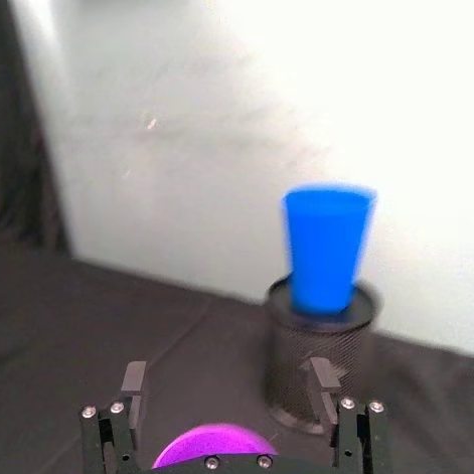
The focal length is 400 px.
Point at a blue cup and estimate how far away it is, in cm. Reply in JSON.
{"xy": [326, 216], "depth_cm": 25.7}
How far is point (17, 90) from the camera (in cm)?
85.6
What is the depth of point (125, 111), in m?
0.86
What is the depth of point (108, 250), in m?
1.05
